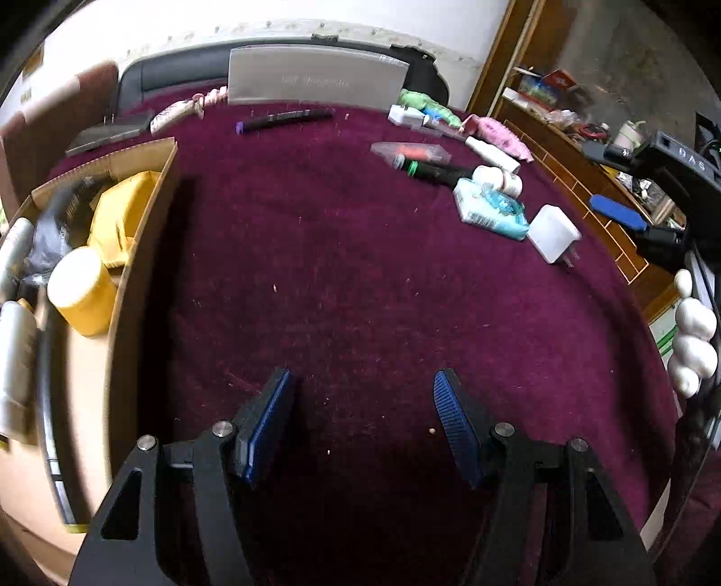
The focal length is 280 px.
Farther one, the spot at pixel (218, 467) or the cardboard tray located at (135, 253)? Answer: Looks like the cardboard tray located at (135, 253).
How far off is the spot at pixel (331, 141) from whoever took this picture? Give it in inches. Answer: The depth is 10.7 inches.
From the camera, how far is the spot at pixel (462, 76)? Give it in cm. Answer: Its depth is about 120.8 centimeters.
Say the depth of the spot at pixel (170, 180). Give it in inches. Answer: 6.2 inches.
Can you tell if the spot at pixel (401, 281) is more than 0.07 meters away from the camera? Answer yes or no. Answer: Yes
